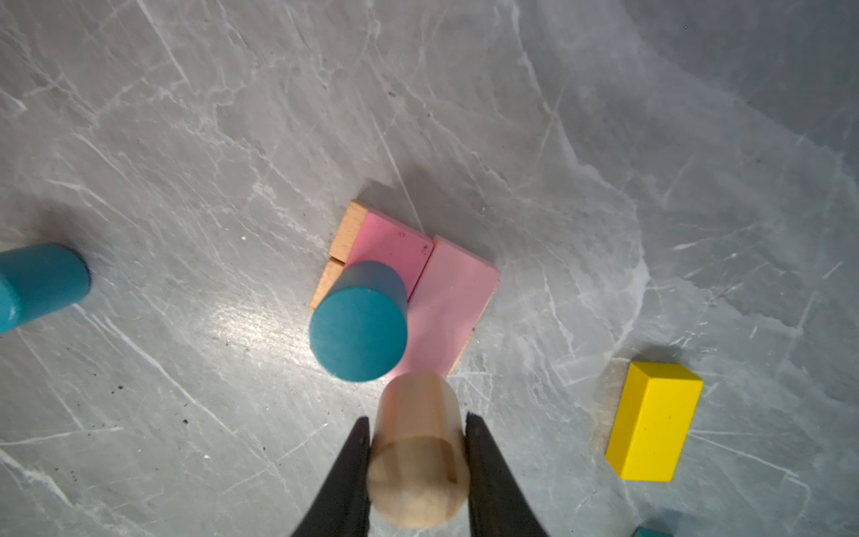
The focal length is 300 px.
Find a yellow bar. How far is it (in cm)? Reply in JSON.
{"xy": [663, 388], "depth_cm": 15.4}
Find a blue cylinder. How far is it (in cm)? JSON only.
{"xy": [359, 330], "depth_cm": 9.1}
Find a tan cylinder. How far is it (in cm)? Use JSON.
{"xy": [418, 478], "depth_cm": 8.3}
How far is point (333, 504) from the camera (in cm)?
6.2
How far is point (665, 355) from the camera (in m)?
0.167
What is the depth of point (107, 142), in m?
0.131
